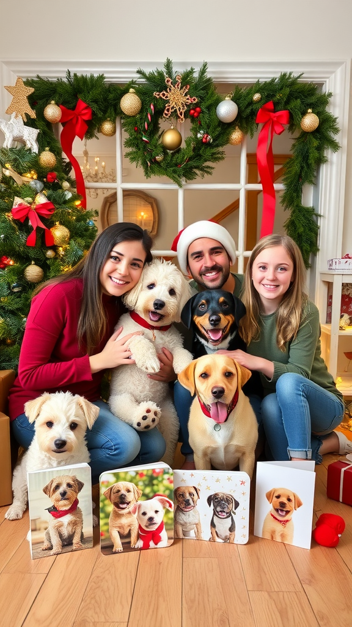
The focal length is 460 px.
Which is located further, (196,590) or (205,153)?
(205,153)

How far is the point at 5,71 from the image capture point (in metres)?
2.86

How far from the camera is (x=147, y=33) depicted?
2.85 metres

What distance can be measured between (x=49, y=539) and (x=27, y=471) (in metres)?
0.26

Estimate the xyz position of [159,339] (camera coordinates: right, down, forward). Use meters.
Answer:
(-0.07, 0.11, 2.00)

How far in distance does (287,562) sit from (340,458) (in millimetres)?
977

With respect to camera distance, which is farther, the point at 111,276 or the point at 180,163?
the point at 180,163

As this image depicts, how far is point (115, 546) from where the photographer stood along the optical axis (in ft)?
5.16

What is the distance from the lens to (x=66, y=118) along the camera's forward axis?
2.80 meters

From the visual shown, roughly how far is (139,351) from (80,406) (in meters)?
0.31

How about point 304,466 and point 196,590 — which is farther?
point 304,466

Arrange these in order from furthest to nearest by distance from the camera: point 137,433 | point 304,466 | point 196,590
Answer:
point 137,433, point 304,466, point 196,590

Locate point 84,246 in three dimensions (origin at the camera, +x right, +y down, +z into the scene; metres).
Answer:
(-0.50, -0.36, 2.47)

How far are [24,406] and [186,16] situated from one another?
2515 millimetres

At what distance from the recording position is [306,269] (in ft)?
10.2

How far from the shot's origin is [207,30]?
2.86 metres

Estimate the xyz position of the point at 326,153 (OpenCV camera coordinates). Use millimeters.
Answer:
(975, -1031, 2967)

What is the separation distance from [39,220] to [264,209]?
4.68ft

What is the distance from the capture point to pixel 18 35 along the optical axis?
285 centimetres

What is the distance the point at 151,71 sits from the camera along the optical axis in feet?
9.29

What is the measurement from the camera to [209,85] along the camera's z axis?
2791 millimetres

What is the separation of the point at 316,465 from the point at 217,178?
165 inches

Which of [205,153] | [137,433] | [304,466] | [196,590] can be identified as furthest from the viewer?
[205,153]
